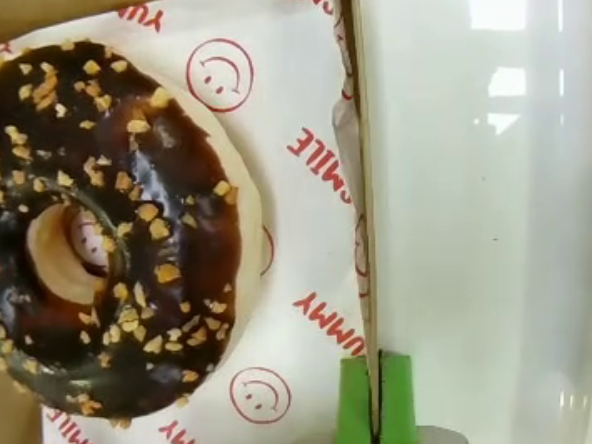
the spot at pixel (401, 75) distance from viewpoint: 0.13 metres.
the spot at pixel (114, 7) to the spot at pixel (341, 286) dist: 0.09 metres.
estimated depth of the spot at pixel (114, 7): 0.14 metres.
